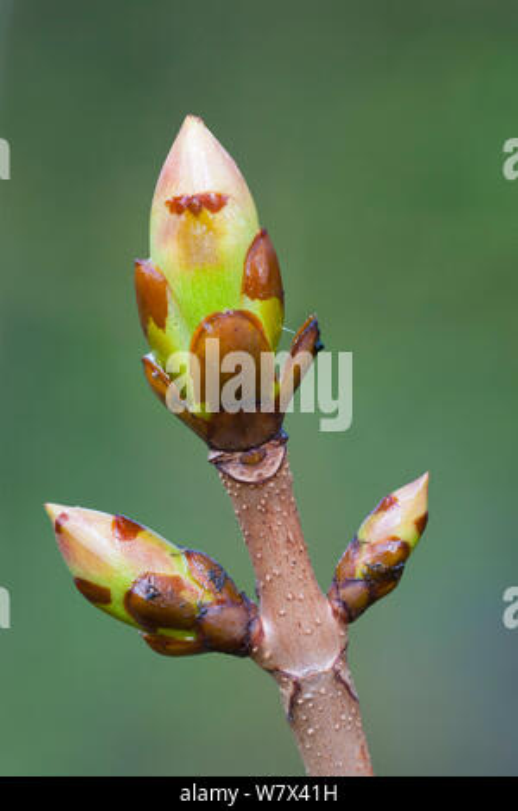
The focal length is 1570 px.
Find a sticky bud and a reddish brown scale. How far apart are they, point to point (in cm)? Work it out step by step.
Sticky bud: at (211, 292), depth ≈ 14.6 cm
Reddish brown scale: at (230, 342), depth ≈ 14.6 cm
Offset across the image ≈ 0.5 cm
Depth offset = 14.6 - 14.6 = 0.0 cm
Straight-line distance = √(offset across the image² + depth offset²) = √(0.5² + 0.0²) = 0.5 cm
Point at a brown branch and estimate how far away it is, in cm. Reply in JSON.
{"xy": [296, 616], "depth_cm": 15.6}
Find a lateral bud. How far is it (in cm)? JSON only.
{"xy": [152, 584], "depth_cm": 15.5}
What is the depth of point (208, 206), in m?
0.145
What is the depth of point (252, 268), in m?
0.146
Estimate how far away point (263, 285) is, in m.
0.147
